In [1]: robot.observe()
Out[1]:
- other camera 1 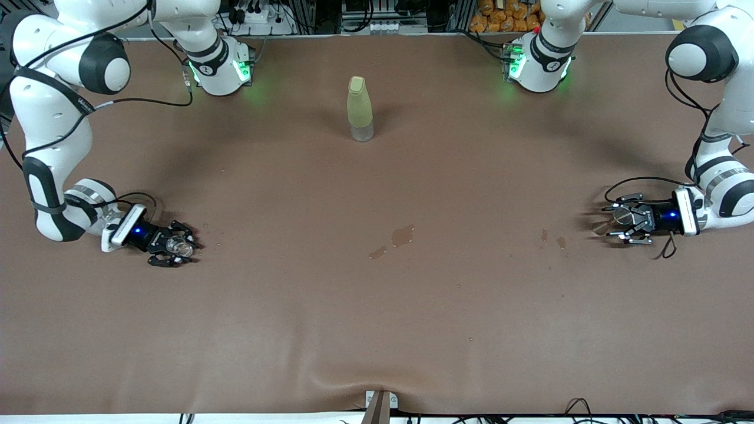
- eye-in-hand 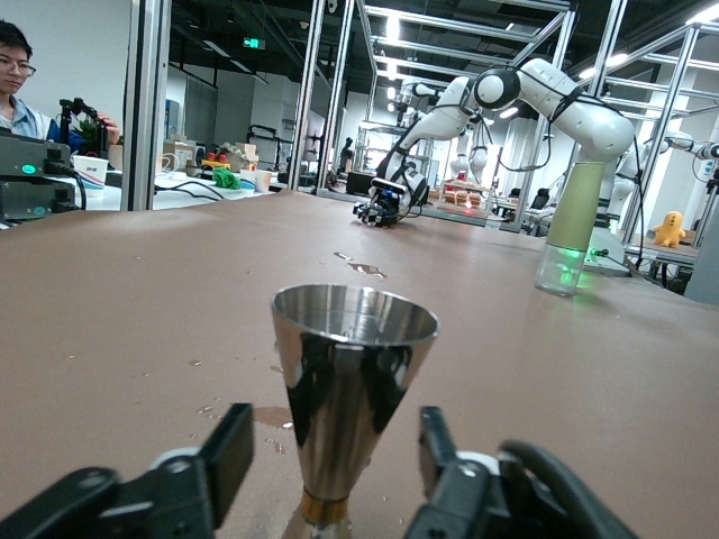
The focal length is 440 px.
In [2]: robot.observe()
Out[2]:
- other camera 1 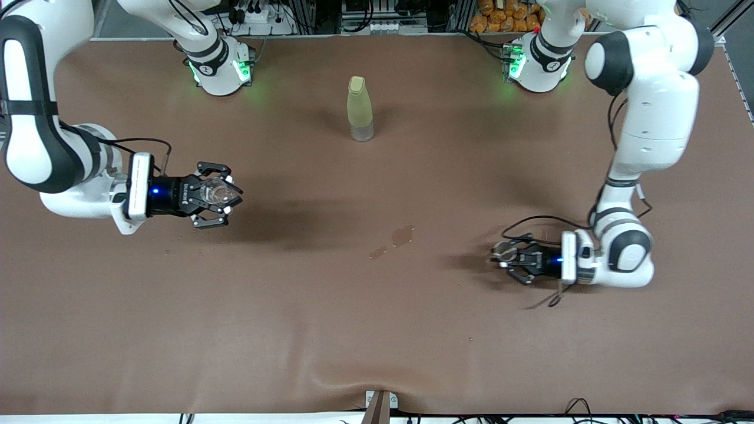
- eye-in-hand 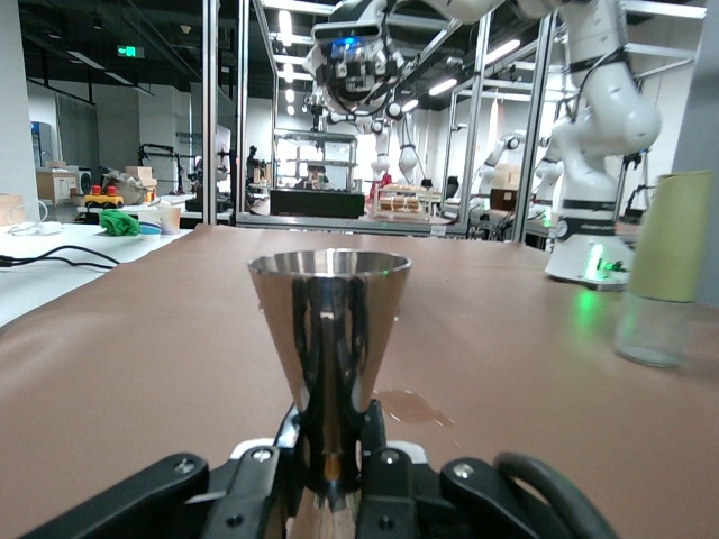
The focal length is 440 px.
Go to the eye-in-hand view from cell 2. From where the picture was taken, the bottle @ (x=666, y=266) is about 512 mm away.
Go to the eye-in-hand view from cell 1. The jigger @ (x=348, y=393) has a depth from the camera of 107 mm.
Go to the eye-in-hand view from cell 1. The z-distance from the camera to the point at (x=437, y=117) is 1228 mm.
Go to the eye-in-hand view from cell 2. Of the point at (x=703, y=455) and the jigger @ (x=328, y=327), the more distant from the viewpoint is the point at (x=703, y=455).
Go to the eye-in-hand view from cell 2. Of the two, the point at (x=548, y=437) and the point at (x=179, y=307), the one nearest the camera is the point at (x=548, y=437).
